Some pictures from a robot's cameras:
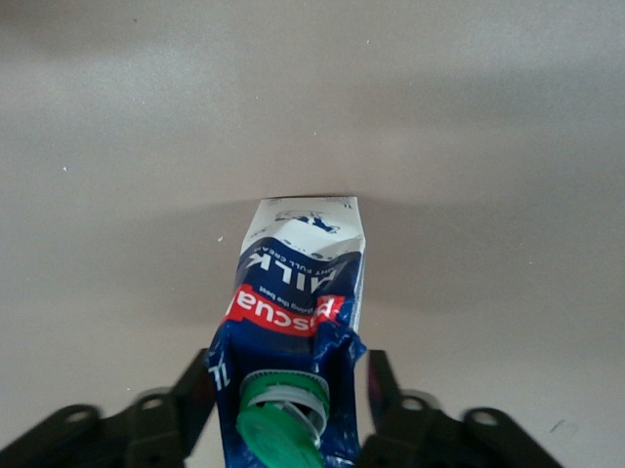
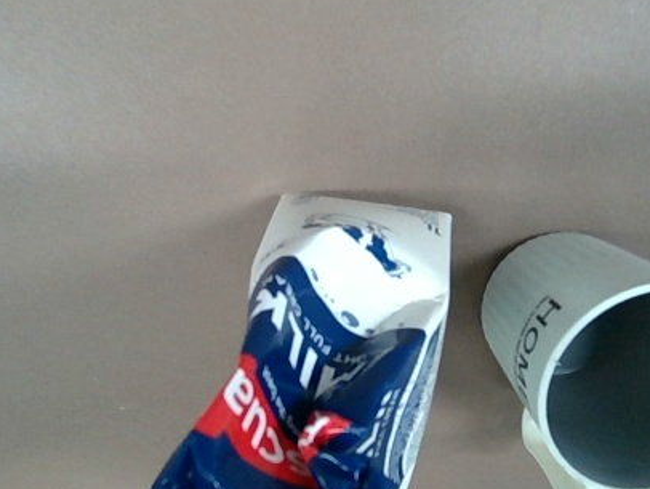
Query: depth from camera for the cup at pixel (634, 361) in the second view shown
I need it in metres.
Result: 0.286 m.
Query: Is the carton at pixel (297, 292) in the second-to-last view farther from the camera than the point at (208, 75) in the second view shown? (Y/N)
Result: N.
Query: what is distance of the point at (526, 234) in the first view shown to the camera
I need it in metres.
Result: 0.305 m.
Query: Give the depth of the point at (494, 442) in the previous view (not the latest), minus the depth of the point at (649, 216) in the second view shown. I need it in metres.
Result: -0.196 m.
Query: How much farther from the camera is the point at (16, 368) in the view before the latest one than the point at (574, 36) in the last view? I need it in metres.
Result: 0.099 m.
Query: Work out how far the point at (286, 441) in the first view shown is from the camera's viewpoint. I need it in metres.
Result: 0.110 m.
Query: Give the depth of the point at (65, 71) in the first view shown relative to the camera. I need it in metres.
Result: 0.266 m.
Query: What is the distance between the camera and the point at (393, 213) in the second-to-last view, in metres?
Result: 0.301 m.
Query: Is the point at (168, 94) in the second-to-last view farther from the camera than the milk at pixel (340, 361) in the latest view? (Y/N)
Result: Y.
